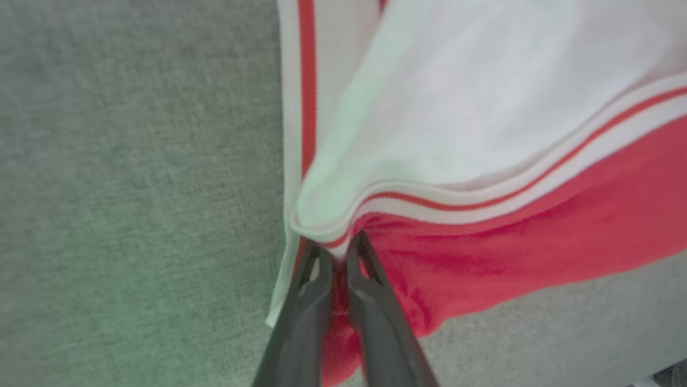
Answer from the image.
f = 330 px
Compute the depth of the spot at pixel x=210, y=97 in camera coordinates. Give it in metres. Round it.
0.08 metres.
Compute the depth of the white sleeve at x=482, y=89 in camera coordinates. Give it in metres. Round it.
0.09 metres.
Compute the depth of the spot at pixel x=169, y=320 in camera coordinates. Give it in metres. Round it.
0.10 metres.
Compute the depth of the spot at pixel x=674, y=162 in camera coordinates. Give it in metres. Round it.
0.12 metres.
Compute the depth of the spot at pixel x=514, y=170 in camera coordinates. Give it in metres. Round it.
0.11 metres.
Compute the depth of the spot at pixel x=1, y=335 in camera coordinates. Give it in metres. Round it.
0.09 metres.
